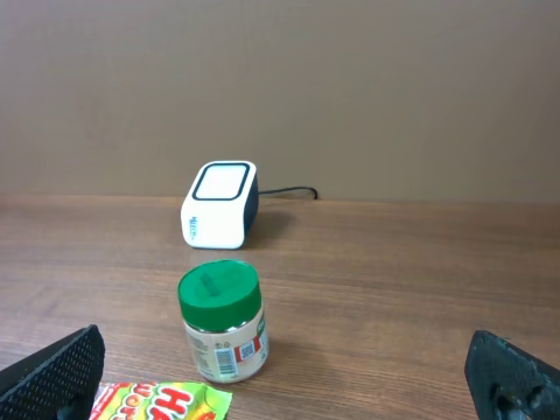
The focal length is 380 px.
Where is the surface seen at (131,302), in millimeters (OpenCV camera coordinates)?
(-169, 105, 431)

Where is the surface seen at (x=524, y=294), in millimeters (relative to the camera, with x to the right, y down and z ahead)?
(254, 88, 388)

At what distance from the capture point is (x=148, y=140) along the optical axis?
0.679 meters

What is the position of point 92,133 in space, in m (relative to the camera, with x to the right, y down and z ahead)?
(-0.346, -0.141, 0.700)

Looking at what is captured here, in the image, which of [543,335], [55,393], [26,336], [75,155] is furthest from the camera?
[75,155]

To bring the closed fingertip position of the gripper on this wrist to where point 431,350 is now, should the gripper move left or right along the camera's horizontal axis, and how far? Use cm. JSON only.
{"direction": "right", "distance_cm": 13.3}

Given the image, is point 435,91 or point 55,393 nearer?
point 55,393

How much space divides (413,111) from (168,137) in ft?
1.343

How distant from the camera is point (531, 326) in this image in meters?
0.348

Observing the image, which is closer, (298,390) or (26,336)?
(298,390)

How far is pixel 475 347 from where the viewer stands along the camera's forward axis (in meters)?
0.091

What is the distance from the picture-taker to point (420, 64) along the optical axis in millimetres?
525

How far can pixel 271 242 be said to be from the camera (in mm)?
532

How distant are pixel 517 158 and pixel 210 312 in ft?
1.666

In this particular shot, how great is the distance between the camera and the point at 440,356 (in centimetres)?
32.5

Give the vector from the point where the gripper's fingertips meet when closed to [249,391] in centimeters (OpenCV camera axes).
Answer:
(-2.6, 11.4, 21.4)

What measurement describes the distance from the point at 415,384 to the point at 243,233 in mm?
281

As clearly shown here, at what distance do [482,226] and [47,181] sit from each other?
804 millimetres

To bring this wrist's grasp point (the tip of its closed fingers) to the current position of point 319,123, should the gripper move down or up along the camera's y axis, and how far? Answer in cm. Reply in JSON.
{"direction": "up", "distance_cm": 17.1}

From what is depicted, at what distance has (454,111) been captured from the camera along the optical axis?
1.778 feet

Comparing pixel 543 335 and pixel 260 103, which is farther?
pixel 260 103

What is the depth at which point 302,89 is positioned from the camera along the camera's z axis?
1.894 ft

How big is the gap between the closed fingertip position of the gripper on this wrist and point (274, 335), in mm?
284

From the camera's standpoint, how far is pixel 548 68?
1.611 feet

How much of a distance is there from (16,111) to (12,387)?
0.821 meters

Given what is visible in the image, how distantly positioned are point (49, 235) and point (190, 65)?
0.356 metres

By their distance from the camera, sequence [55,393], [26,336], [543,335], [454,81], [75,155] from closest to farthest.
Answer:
[55,393], [543,335], [26,336], [454,81], [75,155]
